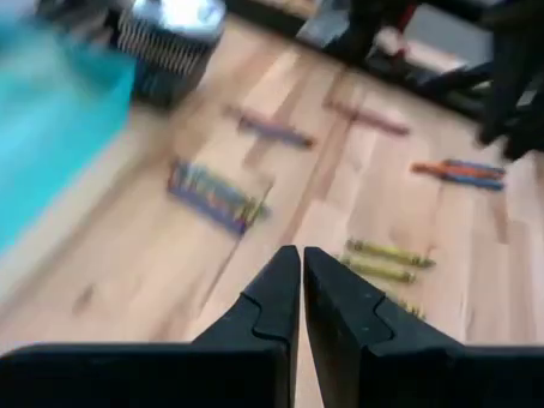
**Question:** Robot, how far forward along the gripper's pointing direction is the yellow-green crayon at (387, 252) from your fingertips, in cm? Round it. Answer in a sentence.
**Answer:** The along-axis distance from the fingertips to the yellow-green crayon at (387, 252) works out to 25 cm.

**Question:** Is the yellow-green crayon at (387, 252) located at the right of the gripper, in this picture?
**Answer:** yes

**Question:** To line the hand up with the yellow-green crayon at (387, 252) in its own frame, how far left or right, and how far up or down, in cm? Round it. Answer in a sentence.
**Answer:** The in-plane displacement from the gripper axis to the yellow-green crayon at (387, 252) amounts to 11 cm to the right and 13 cm down.

